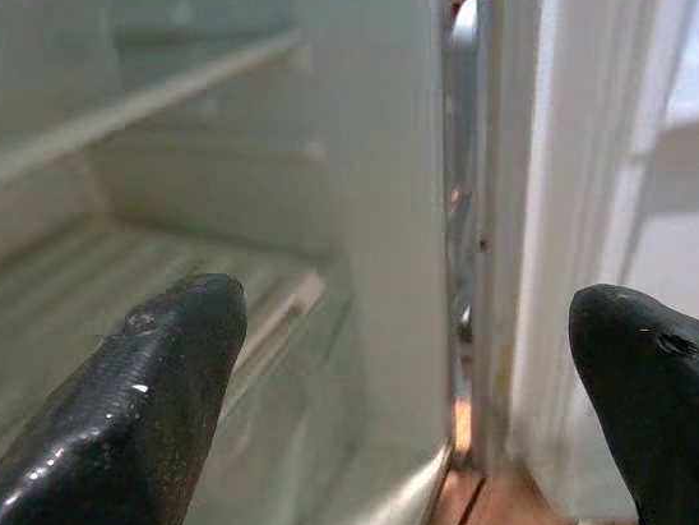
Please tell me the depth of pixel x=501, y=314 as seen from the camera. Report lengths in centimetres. The estimated depth of pixel x=501, y=314 from the camera is 39 centimetres.
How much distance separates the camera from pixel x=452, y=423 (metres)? The range from the camera to pixel x=452, y=423 is 0.51 metres.
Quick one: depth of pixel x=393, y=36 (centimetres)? From the lens, pixel x=393, y=36 is about 31 centimetres away.
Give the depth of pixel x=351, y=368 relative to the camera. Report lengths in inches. Relative to the camera, pixel x=351, y=368 sits at a depth of 19 inches.
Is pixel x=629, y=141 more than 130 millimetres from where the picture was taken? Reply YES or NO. YES
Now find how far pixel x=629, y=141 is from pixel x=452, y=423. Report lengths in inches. The Euclidean distance from pixel x=452, y=423 to pixel x=629, y=141 measures 14 inches.
